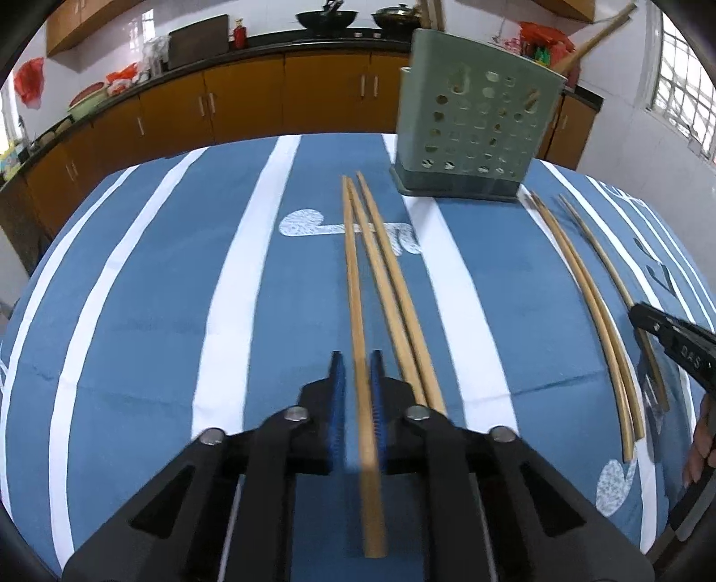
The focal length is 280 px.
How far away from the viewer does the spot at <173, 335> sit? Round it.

about 5 in

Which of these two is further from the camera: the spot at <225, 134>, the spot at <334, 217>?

the spot at <225, 134>

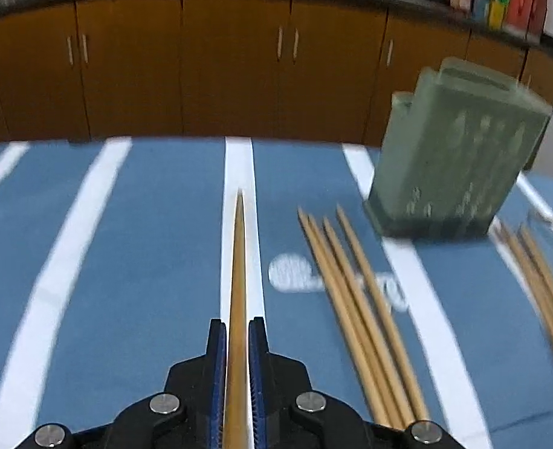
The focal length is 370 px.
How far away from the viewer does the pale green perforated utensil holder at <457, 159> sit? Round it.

about 10 in

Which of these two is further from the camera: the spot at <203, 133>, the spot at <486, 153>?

the spot at <203, 133>

